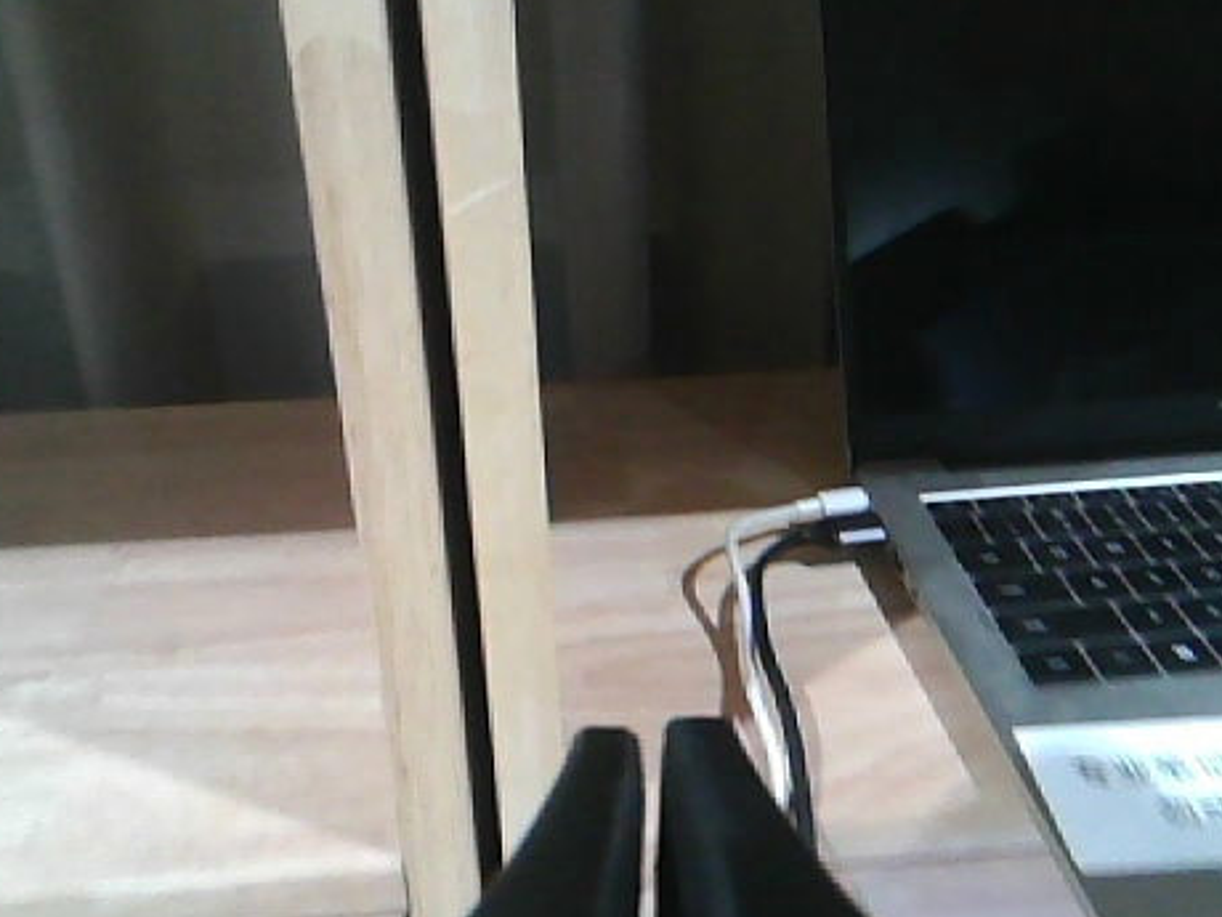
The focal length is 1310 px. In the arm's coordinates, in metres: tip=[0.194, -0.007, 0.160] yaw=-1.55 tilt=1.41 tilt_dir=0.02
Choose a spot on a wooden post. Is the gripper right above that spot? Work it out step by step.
Wooden post: at (405, 384)
Where the gripper would land: below the image
Gap right in the image ≈ -0.051 m
Gap up in the image ≈ 0.163 m
Image right, in the arm's axes = (cos(yaw), sin(yaw)) = (cos(-1.55), sin(-1.55)) = (0.021, -1.000)
Image up, in the arm's axes = (-sin(yaw), cos(yaw)) = (1.000, 0.021)
Move = gap right × image right + gap up × image up = -0.051 × (0.021, -1.000) + 0.163 × (1.000, 0.021) = (0.162, 0.054) m
New position = tip + move = (0.194, -0.007) + (0.162, 0.054) = (0.356, 0.047) m
Length of the move = √(0.162² + 0.054²) = 0.171 m
Lined up (within 0.02 m)? 0.171 ≥ 0.02, so no
